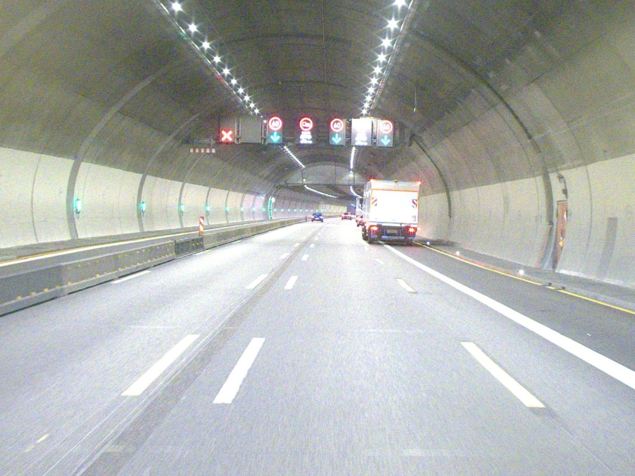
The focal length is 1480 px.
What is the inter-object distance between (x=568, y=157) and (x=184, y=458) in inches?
1408

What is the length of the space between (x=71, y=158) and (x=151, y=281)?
23041mm

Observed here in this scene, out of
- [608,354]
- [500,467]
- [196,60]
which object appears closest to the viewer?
[500,467]

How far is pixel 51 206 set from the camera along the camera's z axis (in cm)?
5012

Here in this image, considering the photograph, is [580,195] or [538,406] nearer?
[538,406]

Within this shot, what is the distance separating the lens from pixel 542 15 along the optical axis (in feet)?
108

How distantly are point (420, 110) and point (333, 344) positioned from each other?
5699 centimetres

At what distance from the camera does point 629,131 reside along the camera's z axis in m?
33.6

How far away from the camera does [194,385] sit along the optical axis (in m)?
13.1

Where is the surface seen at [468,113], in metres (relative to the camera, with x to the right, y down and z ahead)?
(6.14, -5.03, 59.80)

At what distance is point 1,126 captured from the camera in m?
40.8

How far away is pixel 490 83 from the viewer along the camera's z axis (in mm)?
48078

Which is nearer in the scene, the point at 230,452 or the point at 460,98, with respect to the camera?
the point at 230,452

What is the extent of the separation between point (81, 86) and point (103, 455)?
1498 inches

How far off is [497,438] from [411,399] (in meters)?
2.17

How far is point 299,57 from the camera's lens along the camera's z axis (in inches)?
2558

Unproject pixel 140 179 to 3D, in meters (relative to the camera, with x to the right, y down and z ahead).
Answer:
(-8.47, -2.78, 70.84)

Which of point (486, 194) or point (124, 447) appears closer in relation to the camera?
point (124, 447)

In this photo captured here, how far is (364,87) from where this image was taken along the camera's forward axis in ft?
251

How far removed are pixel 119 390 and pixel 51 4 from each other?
949 inches

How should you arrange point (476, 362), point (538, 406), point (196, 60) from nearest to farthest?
point (538, 406), point (476, 362), point (196, 60)

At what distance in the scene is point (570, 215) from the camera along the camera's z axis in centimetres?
4496

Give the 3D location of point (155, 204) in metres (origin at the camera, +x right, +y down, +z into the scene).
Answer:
(-8.48, -1.74, 77.42)
